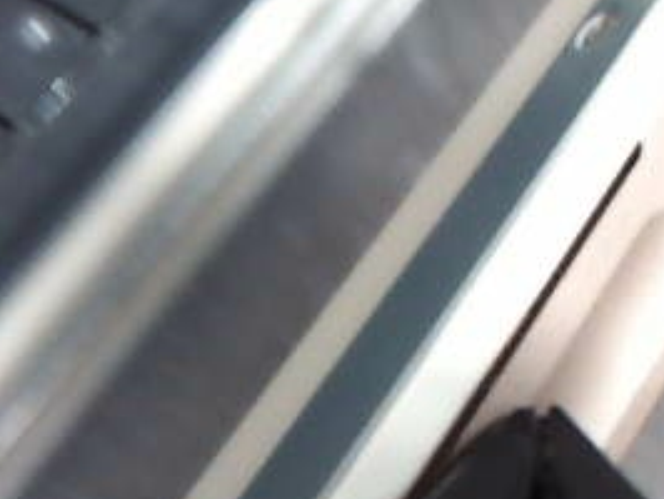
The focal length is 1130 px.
Seen from the camera, the surface at [495, 385] lies at a depth of 5 inches.
Out of the surface at [493, 373] and the surface at [303, 295], the one further from the camera is the surface at [303, 295].
Going straight from the surface at [23, 368] to the surface at [493, 373] covers 5 inches.
Looking at the surface at [23, 368] and the surface at [410, 51], the camera sits closer to the surface at [23, 368].
The distance of the surface at [410, 51] from the surface at [263, 86] is about 3 inches.
In camera coordinates, the surface at [168, 380] has a depth of 12 inches.
